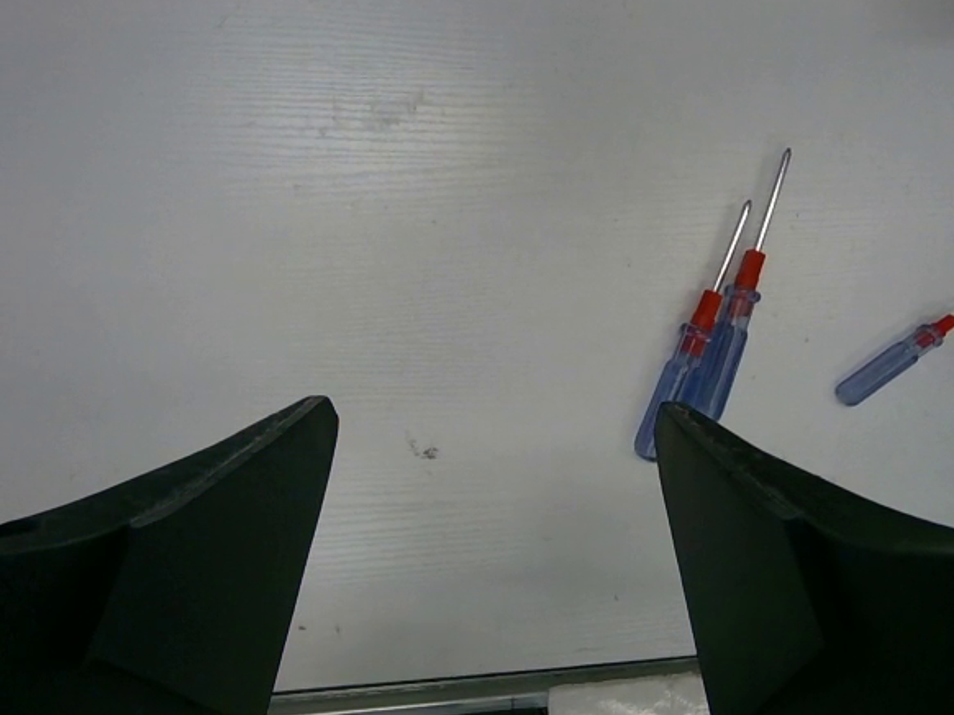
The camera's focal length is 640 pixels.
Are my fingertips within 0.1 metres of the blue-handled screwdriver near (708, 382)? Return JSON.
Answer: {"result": false}
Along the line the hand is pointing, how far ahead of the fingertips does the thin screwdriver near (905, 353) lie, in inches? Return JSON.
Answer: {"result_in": 6.0}
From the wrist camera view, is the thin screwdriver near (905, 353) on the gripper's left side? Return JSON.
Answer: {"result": false}
